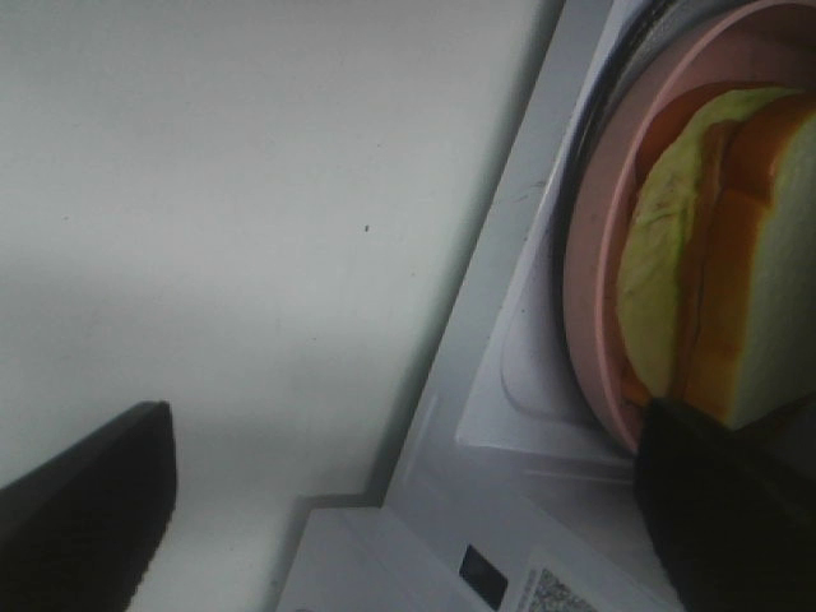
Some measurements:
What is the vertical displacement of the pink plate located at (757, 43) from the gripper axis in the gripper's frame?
6.9 cm up
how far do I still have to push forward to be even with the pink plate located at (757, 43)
18.9 cm
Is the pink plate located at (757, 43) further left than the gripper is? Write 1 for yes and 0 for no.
0
